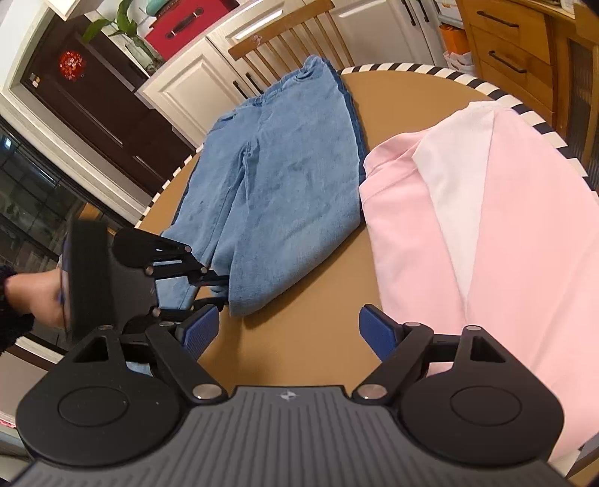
Locate a wooden chair with one point.
column 283, row 44
How far apart, point to point, are the point at column 195, row 97 and the point at column 190, row 101?
3.5 cm
Depth order question: does the point at column 267, row 277 come after the point at column 159, row 79 going away from the camera?
no
